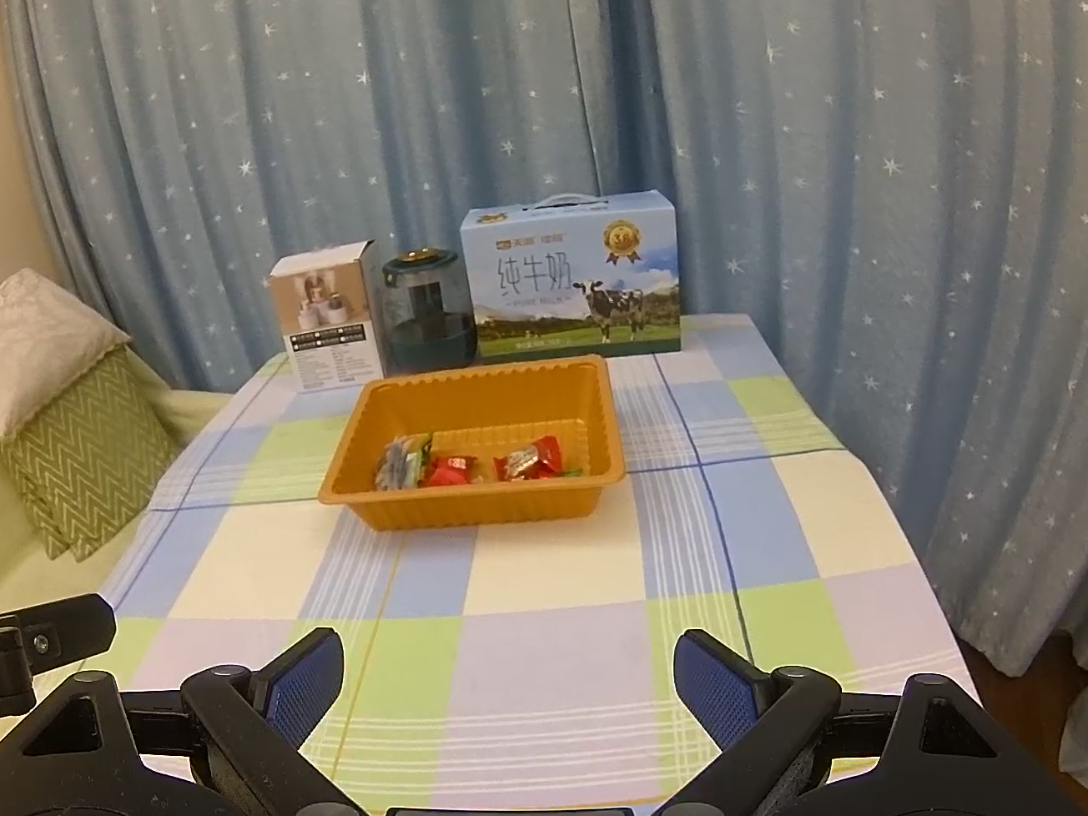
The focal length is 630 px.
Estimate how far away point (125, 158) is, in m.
1.197
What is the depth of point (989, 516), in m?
1.020
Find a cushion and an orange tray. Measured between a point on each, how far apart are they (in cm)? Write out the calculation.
Cushion: at (86, 463), depth ≈ 119.0 cm
Orange tray: at (494, 410), depth ≈ 70.6 cm
Offset in the image plane ≈ 94.9 cm
Depth offset = 119.0 - 70.6 = 48.4 cm
Total distance = sqrt(offset in the image plane^2 + depth offset^2) = sqrt(94.9^2 + 48.4^2) = 106.5 cm
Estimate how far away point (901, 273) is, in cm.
80.5
